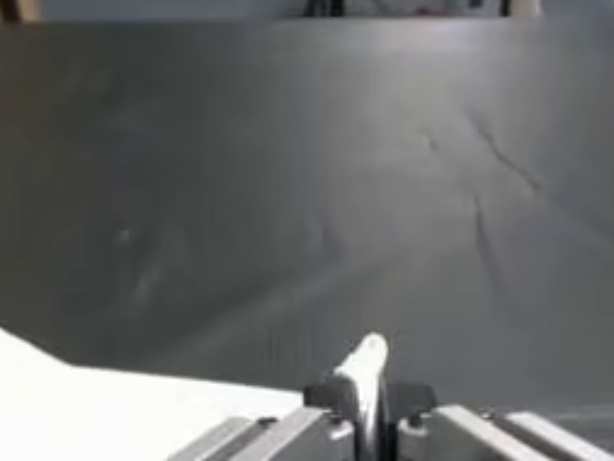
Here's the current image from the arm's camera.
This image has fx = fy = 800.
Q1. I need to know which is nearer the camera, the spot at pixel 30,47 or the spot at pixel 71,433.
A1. the spot at pixel 71,433

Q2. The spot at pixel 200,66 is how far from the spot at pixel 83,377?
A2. approx. 23.4cm

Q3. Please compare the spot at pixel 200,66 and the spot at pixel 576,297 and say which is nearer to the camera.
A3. the spot at pixel 576,297

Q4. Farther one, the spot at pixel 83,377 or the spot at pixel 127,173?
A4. the spot at pixel 127,173

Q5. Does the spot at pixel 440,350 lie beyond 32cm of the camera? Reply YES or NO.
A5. NO

